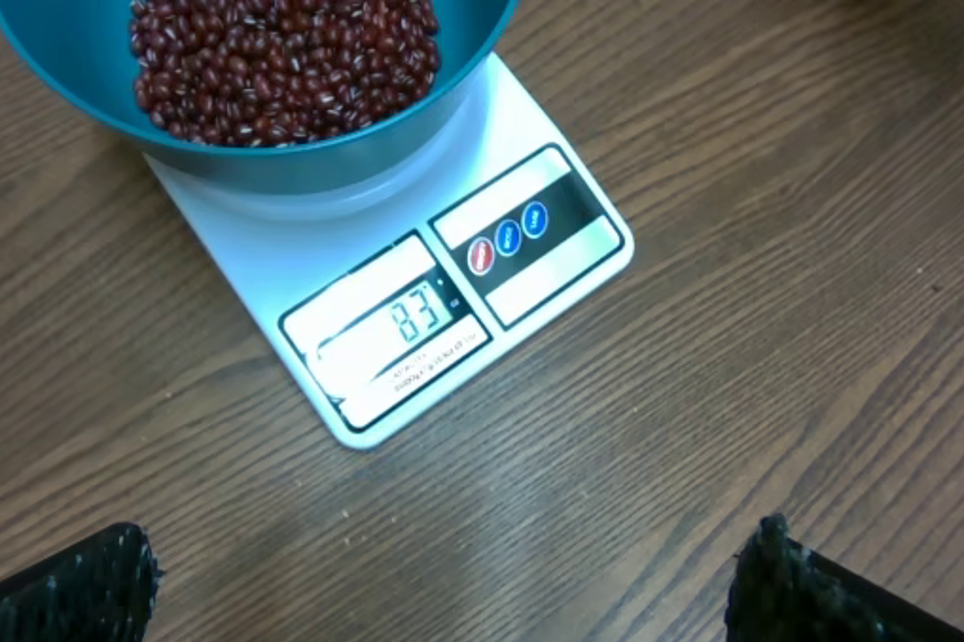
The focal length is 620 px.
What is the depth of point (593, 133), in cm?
29.3
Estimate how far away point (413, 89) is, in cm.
23.7
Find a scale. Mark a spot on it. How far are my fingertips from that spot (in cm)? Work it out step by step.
Where the fingertips would meet: pixel (450, 560), depth ≈ 9.5 cm
Scale: pixel (400, 273), depth ≈ 25.0 cm
Ahead = object depth - fingertip depth = 25.0 - 9.5 = 15.5 cm
Right of the fingertips ≈ -2.2 cm
Down from the fingertips ≈ -6.2 cm
Straight-line distance = sqrt(ahead^2 + right^2 + down^2) = sqrt(15.5^2 + (-2.2)^2 + (-6.2)^2) = 16.8 cm
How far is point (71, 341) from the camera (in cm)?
25.3
